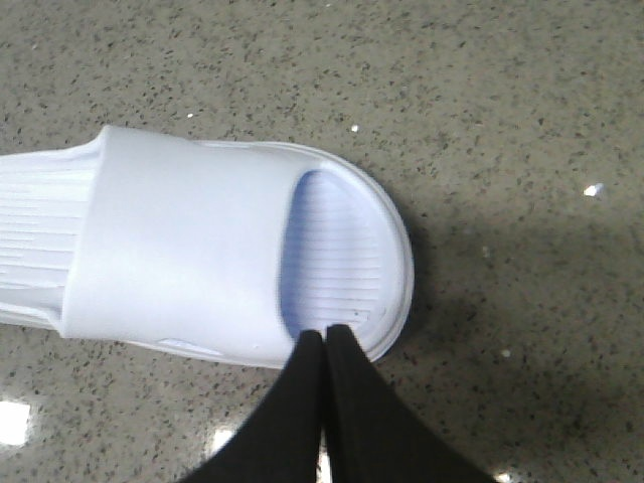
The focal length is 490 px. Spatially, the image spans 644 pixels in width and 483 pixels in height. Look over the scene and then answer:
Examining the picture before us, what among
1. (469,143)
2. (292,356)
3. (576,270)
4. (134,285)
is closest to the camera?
(292,356)

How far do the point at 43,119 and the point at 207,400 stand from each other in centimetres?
18.5

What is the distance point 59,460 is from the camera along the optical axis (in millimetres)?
223

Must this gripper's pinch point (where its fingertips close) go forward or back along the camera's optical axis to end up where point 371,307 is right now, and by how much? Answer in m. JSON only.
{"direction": "forward", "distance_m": 0.073}

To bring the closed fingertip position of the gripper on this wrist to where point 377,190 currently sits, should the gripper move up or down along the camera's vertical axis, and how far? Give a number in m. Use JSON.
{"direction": "up", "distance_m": 0.049}

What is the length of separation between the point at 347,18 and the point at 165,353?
0.190 metres

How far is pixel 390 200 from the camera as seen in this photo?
0.671 feet

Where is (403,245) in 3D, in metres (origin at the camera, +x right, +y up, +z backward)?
(0.030, -0.005, -0.191)

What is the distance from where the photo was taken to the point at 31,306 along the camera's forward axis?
0.219 m

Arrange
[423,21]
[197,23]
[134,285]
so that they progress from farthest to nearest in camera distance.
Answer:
[197,23] → [423,21] → [134,285]

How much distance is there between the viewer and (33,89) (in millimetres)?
288

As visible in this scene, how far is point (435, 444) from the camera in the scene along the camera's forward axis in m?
0.069

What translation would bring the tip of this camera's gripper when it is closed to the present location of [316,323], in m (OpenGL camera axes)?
(-0.004, -0.005, -0.078)

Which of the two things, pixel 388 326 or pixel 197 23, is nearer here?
pixel 388 326

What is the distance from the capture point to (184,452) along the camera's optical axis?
0.213 m

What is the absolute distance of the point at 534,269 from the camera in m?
0.205

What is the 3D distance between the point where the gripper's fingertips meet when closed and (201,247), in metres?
0.085

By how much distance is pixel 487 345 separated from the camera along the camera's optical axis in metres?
0.201

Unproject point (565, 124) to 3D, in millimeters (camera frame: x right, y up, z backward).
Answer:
(106, 47, -220)

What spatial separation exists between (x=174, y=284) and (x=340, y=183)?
7.9cm

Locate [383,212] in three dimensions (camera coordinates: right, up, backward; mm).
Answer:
(23, 7, -195)

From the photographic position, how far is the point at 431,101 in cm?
23.6

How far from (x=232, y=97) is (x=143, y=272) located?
0.117 metres

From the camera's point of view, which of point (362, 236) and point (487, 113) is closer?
point (362, 236)

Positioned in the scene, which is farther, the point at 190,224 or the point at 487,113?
the point at 487,113

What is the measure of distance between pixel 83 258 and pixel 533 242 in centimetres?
17.7

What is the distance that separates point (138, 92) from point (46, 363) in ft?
0.483
